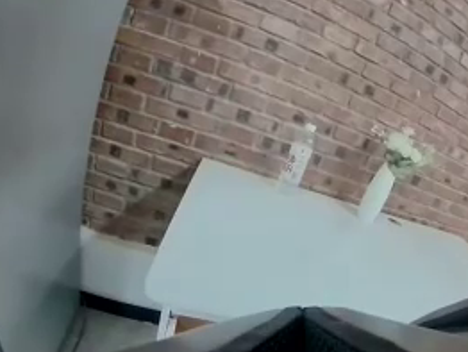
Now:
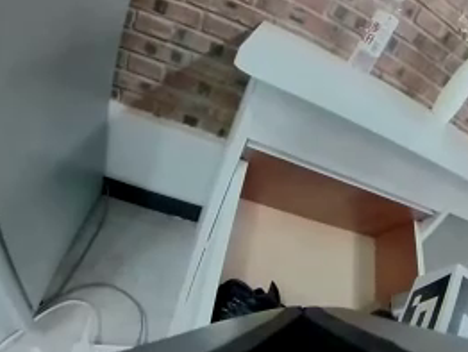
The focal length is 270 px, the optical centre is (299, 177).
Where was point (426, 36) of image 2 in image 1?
[346, 147]
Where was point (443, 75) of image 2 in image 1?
[369, 175]
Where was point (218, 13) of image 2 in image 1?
[164, 154]
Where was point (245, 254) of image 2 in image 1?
out of view
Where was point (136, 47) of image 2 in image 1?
[99, 184]
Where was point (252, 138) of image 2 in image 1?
[173, 309]
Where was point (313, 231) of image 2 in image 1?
out of view
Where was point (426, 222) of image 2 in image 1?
hidden
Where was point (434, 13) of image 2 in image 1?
[351, 126]
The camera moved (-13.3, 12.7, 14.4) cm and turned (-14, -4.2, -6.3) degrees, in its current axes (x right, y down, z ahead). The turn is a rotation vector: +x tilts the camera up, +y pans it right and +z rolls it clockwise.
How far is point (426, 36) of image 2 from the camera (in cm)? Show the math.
Match in image 1: (346, 147)
Lens distortion: too large to triangulate
Depth by eye ~ 73.0 cm
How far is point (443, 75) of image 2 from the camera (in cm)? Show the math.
Match in image 1: (369, 175)
Lens distortion: too large to triangulate
Depth by eye ~ 80.8 cm
